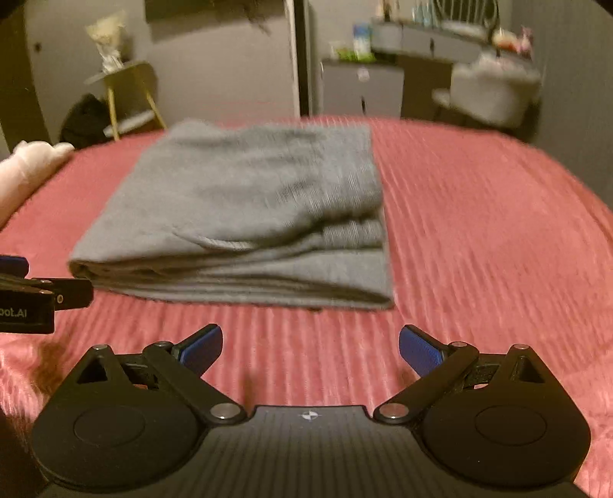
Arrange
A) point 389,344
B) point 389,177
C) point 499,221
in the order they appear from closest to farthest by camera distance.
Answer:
1. point 389,344
2. point 499,221
3. point 389,177

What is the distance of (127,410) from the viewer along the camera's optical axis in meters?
0.05

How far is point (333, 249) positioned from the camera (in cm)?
21.9

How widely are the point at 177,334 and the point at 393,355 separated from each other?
6.43 inches

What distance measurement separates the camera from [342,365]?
7.15 inches

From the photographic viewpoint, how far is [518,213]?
32.0 cm

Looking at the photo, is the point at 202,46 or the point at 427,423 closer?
the point at 427,423

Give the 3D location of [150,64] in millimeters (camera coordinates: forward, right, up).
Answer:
(1521, -1239, 1511)

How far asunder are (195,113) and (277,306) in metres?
2.20

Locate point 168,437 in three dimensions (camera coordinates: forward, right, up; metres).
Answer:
(0.044, -0.029, -0.036)

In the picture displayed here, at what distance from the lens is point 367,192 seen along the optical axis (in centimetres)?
20.5

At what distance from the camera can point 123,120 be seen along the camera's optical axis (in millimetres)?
1697

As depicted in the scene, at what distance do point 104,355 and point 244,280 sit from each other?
0.472 feet

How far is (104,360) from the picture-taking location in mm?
68

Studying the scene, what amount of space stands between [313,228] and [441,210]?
19.9 centimetres

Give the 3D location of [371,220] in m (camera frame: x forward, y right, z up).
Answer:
(0.218, 0.046, 0.032)

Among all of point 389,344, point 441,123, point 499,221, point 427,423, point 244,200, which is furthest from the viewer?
point 441,123

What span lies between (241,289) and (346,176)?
11.9cm

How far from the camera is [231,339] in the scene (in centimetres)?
19.8

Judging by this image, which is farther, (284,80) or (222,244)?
(284,80)

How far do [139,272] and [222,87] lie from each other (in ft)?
6.68

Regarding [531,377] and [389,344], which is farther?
[389,344]

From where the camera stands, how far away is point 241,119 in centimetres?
190.7
